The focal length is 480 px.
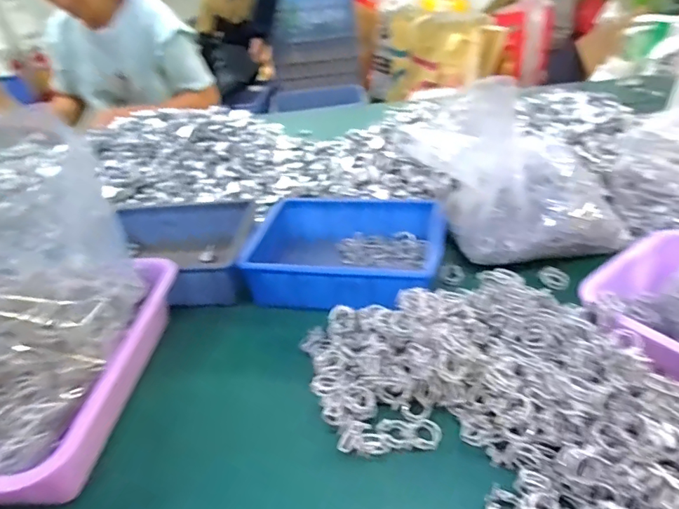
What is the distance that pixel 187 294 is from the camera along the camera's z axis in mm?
601

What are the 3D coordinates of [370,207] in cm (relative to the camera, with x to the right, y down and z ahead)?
(4.5, -6.8, 70.3)

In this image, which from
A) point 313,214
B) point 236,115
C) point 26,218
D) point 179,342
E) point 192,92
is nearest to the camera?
point 179,342

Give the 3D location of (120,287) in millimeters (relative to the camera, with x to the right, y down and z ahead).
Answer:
(-220, 33, 487)

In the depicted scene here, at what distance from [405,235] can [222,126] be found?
0.468 metres

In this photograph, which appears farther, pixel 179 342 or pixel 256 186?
pixel 256 186

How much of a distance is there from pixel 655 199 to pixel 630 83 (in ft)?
2.140

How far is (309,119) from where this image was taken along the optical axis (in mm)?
1295

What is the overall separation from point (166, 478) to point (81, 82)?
1.245 m

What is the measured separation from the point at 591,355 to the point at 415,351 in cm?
15.3

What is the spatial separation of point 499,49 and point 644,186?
183.3 centimetres

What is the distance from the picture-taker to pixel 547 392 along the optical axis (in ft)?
1.325

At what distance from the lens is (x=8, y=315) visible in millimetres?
394

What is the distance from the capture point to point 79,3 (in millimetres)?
1149

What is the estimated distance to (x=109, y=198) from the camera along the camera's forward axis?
2.759 feet

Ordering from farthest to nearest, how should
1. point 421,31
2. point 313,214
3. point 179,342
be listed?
point 421,31
point 313,214
point 179,342

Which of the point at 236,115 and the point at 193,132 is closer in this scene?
the point at 193,132

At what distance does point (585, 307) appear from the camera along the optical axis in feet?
1.490

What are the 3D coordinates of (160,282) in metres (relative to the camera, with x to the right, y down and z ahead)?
(-0.204, 0.032, 0.551)

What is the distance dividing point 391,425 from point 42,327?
317mm

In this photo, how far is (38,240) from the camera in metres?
0.832

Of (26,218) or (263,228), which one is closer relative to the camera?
(263,228)

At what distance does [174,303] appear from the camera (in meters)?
0.600
